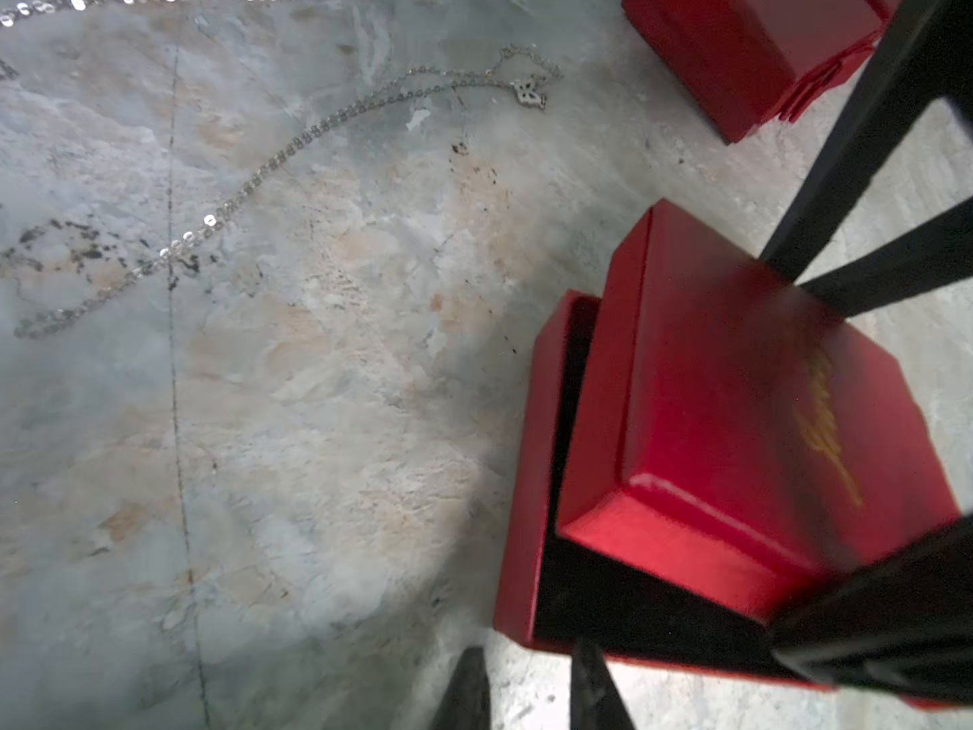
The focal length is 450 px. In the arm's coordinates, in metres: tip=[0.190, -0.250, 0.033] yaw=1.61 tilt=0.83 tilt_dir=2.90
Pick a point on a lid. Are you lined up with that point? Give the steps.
Lid: at (727, 410)
Going straight down, the gripper lands at: (522, 656)
Gap right in the image: about 0.030 m
Gap up in the image: about 0.044 m
Image right, in the arm's axes = (cos(yaw), sin(yaw)) = (cos(1.61), sin(1.61)) = (-0.039, 0.999)
Image up, in the arm's axes = (-sin(yaw), cos(yaw)) = (-0.999, -0.039)
Move = gap right * image right + gap up * image up = 0.030 * (-0.039, 0.999) + 0.044 * (-0.999, -0.039) = (-0.045, 0.028) m
Goal = tip + move = (0.190, -0.250) + (-0.045, 0.028) = (0.145, -0.222) m
Length of the move = sqrt((-0.045)^2 + 0.028^2) = 0.053 m
Lined up (within 0.02 m)? 0.053 >= 0.02, so no
